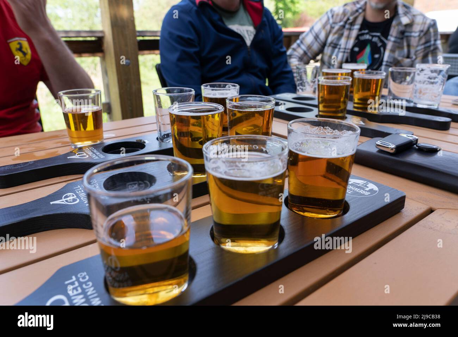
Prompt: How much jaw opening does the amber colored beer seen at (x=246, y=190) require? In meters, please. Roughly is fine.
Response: approx. 0.06 meters

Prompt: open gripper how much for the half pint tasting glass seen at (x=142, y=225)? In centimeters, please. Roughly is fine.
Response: approx. 7 centimeters

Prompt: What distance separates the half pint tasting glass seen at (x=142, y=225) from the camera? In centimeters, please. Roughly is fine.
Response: approx. 35 centimeters

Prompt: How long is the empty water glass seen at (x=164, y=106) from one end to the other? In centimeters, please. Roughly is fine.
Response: approx. 8 centimeters

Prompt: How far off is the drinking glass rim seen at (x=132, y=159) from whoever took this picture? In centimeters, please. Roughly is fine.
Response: approx. 36 centimeters

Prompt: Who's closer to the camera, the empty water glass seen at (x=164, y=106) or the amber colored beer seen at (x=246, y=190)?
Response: the amber colored beer

